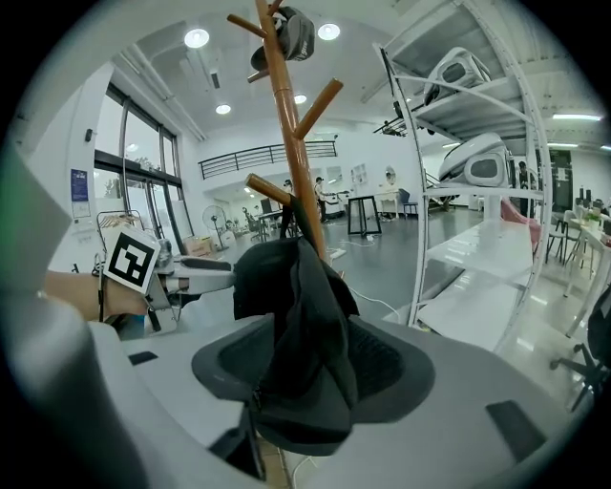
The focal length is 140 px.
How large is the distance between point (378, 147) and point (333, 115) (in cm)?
294.0

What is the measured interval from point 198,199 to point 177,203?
1.009 meters

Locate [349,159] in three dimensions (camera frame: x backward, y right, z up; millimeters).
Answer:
(-5079, 1673, 3418)

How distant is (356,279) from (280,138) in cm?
616.7

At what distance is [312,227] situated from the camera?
22.3 cm

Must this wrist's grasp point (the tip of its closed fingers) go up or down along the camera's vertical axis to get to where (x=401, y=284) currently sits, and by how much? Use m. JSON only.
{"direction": "down", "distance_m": 0.276}

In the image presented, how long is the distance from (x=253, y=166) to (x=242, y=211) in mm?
1855

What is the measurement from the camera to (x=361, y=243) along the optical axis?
89.41 inches

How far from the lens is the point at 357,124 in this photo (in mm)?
5493

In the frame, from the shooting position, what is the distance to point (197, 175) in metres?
4.424

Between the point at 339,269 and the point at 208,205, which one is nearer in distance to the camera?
the point at 339,269

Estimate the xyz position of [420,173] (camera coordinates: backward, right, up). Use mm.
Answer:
(-568, 566, 361)

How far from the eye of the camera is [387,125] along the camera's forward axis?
4.419 metres

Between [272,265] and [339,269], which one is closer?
[272,265]

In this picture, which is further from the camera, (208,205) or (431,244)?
(208,205)

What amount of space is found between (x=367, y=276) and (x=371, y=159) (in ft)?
14.986

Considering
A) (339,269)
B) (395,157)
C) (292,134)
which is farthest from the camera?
(395,157)

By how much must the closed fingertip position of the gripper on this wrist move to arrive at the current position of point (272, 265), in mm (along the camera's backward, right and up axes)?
(-90, -42, 25)

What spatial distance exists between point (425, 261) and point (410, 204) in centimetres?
338.4

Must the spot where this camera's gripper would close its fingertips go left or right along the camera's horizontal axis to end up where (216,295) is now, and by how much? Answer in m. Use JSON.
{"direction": "left", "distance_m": 1.142}

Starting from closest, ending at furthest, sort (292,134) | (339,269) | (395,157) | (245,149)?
(292,134) → (339,269) → (395,157) → (245,149)

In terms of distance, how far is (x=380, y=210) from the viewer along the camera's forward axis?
4114 millimetres

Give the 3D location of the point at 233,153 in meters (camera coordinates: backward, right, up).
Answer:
(-4.731, -2.919, 3.624)

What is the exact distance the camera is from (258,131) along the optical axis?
4707 millimetres

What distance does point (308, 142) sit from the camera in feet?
17.927

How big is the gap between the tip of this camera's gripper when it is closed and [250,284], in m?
0.130

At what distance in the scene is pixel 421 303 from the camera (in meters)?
0.759
